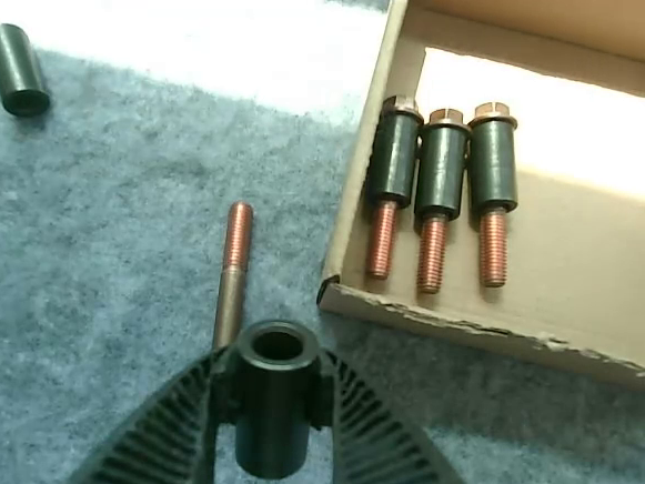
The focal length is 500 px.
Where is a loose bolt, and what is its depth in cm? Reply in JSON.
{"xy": [231, 274], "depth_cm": 19.1}
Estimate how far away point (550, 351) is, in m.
0.158
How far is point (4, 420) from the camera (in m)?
0.179
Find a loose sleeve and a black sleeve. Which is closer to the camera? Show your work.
Loose sleeve: pixel (16, 69), depth ≈ 19.9 cm
Black sleeve: pixel (270, 397), depth ≈ 11.2 cm
Comparison: 11.2 < 19.9
Answer: black sleeve
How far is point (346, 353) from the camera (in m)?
0.192
